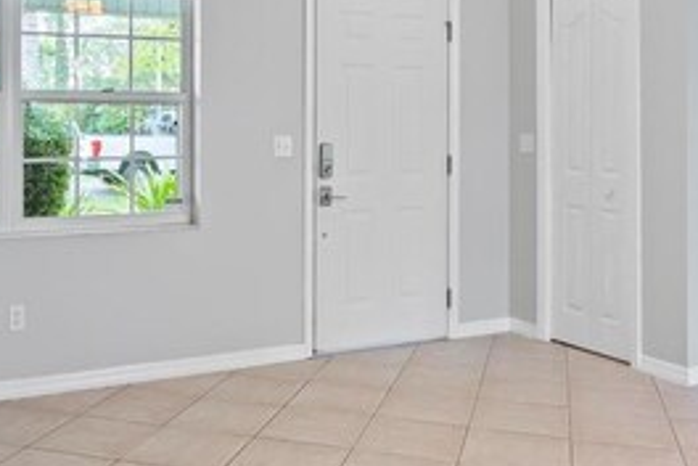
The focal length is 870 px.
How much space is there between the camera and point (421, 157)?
5042mm

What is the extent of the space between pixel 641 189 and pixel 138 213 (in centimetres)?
255

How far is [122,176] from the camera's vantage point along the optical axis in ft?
13.9

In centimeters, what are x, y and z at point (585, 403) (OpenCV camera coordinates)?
(105, 75, 420)

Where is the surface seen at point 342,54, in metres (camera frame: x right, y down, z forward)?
(-0.04, -0.98, 4.69)

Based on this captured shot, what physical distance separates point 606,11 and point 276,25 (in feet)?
5.82

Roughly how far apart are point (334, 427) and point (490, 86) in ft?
7.84

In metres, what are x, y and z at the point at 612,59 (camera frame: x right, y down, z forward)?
(1.38, -0.93, 4.71)

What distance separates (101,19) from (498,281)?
281 centimetres

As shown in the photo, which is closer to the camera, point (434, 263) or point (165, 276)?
point (165, 276)

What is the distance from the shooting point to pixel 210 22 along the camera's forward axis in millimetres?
4252

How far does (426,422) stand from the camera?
3889mm

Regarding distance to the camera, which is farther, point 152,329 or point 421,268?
point 421,268

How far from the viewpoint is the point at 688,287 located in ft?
14.6

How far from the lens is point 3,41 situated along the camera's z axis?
3.80 metres

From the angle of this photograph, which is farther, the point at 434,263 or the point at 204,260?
the point at 434,263

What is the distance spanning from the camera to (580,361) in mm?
4864

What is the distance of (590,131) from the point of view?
192 inches

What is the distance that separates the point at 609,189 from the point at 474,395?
1382 millimetres

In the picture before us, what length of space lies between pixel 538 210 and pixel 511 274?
0.46 m

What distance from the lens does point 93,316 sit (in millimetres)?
4126
